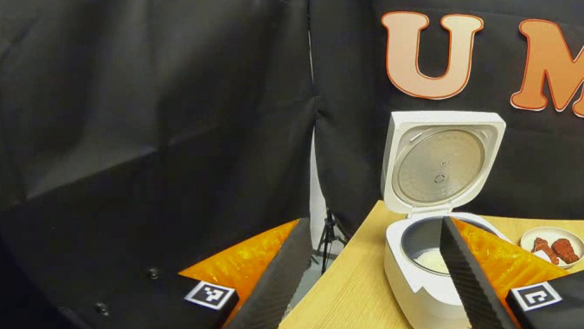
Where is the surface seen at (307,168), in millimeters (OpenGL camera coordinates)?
(58, -17, -1061)

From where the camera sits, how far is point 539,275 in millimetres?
65

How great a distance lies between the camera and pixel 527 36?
0.476 metres

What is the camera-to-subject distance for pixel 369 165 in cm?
103.2

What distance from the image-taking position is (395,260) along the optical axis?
43.7cm

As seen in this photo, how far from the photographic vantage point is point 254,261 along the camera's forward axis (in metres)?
0.116

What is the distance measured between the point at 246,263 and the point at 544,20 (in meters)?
0.908

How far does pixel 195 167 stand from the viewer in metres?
0.650

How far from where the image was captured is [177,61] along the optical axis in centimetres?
54.2

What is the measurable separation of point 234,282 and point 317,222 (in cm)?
125.2

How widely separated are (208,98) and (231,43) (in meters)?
0.173

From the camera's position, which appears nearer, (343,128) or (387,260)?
(387,260)

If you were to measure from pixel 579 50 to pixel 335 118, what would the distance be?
2.906 feet

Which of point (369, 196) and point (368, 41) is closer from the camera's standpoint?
point (368, 41)

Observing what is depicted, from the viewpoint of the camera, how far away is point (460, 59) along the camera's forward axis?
638 mm

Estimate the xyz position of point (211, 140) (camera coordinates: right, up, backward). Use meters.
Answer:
(-0.204, 0.058, -0.675)

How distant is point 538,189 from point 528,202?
0.064 metres

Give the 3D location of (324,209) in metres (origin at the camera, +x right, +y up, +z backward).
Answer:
(0.141, -0.238, -1.257)

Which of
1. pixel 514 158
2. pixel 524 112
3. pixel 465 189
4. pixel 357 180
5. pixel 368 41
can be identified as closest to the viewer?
pixel 465 189

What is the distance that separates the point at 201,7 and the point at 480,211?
42.99 inches

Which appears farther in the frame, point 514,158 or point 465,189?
point 514,158

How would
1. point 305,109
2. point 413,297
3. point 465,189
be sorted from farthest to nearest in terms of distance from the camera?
1. point 305,109
2. point 465,189
3. point 413,297

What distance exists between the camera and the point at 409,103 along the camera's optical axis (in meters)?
0.810
